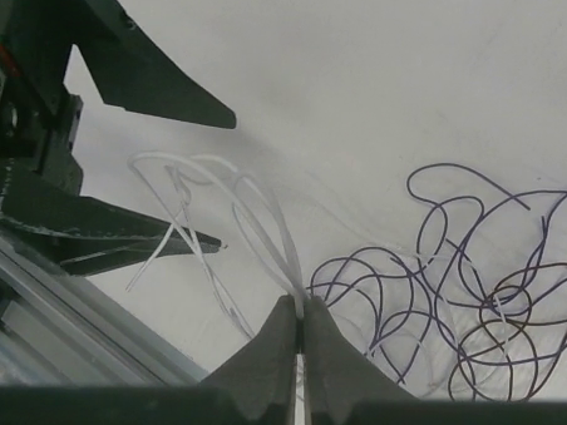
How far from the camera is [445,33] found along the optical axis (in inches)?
15.94

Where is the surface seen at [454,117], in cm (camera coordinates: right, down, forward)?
(13.6, -7.6, 39.0)

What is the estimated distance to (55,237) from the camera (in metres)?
0.221

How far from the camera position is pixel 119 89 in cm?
28.3

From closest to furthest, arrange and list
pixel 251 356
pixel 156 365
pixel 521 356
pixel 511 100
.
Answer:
pixel 251 356 → pixel 521 356 → pixel 511 100 → pixel 156 365

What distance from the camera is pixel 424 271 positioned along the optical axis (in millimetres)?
373

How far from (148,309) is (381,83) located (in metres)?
0.272

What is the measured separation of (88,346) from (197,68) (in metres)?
0.264

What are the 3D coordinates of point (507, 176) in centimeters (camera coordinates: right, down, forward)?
(17.1, -2.8, 37.2)

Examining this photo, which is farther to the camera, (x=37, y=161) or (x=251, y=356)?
(x=37, y=161)

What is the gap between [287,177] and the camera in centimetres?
41.4

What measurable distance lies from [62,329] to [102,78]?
0.259 m

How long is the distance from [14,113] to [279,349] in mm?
174

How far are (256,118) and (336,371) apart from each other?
0.363 meters

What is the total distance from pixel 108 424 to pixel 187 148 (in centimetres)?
42.0

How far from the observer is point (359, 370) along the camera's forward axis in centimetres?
8.7

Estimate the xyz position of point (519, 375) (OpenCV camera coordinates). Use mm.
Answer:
(172, 118, 344)

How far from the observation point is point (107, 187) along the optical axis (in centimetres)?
45.5

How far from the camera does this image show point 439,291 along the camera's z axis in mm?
368

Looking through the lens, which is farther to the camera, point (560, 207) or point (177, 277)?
point (177, 277)

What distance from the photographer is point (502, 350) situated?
13.76 inches

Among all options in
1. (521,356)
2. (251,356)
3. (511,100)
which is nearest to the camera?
(251,356)
